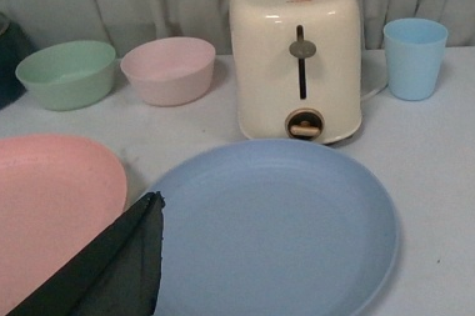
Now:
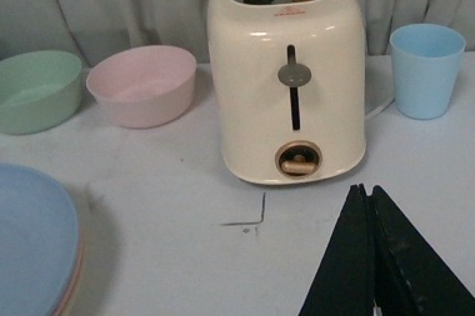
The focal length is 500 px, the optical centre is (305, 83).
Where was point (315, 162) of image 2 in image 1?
[319, 127]
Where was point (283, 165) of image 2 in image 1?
[291, 129]
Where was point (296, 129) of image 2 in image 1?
[303, 97]
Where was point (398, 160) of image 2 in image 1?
[389, 131]
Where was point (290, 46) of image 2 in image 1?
[299, 26]
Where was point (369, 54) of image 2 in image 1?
[366, 46]
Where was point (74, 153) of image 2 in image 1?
[110, 125]
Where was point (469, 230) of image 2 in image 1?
[447, 184]
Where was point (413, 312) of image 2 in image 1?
on the gripper
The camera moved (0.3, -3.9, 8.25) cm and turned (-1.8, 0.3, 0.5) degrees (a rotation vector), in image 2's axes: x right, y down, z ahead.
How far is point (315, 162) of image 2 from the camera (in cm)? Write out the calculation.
In image 1: (319, 127)
Lens distortion: small
Without the rotation = (319, 127) rotated by (1.8, -0.3, -0.5) degrees = (317, 111)
Parallax in y = 111 - 162 = -51 px
Pixels from centre = 111 - 83 = 28 px
Depth = (focal length * move down - pixels from centre * move ahead) / parallax = (500 * (-3.9) - 28 * 8.25) / (-51) = (-1950 - 231) / (-51) = -2181 / (-51) = 42.8 cm
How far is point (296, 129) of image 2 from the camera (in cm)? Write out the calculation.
In image 1: (303, 97)
Lens distortion: small
Without the rotation = (303, 97) rotated by (1.8, -0.3, -0.5) degrees = (300, 81)
Parallax in y = 81 - 129 = -48 px
Pixels from centre = 81 - 83 = -2 px
Depth = (focal length * move down - pixels from centre * move ahead) / parallax = (500 * (-3.9) - (-2) * 8.25) / (-48) = (-1950 - (-16.5)) / (-48) = -1933.5 / (-48) = 40.3 cm
